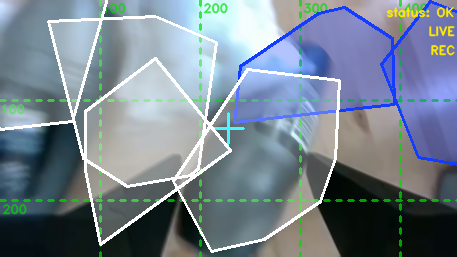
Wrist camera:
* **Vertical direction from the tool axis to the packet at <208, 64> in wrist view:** Up.
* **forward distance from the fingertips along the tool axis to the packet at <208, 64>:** 0.9 cm.
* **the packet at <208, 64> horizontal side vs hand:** Left.
